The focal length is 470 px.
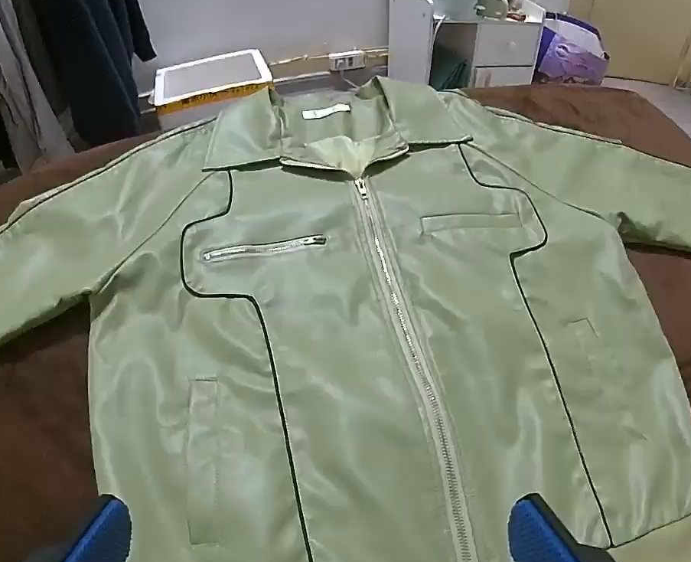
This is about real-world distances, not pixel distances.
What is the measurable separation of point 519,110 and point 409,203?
0.947 feet

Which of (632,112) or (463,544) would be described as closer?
(463,544)

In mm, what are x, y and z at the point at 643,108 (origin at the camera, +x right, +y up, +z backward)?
(544, 343, -701)

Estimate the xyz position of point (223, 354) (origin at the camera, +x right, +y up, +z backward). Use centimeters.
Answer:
(-9.8, -5.8, -36.9)

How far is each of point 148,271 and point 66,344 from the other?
10.2 cm

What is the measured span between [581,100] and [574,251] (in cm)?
37.6

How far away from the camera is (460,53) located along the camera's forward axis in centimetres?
132.0

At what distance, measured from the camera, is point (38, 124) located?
0.770m

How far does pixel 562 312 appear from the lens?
1.357 feet

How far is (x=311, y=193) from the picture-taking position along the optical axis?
0.486 metres

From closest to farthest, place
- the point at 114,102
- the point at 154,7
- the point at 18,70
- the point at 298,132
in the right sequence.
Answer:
1. the point at 298,132
2. the point at 18,70
3. the point at 114,102
4. the point at 154,7

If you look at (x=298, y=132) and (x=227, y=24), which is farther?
(x=227, y=24)

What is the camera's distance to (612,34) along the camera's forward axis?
65.17 inches

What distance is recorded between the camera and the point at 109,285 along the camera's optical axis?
386 millimetres

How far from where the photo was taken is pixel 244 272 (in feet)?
1.381

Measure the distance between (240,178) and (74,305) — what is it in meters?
0.217

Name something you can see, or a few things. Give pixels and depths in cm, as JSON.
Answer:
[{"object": "green jacket", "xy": [356, 351], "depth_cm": 37.8}]

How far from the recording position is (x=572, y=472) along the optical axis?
0.321 metres
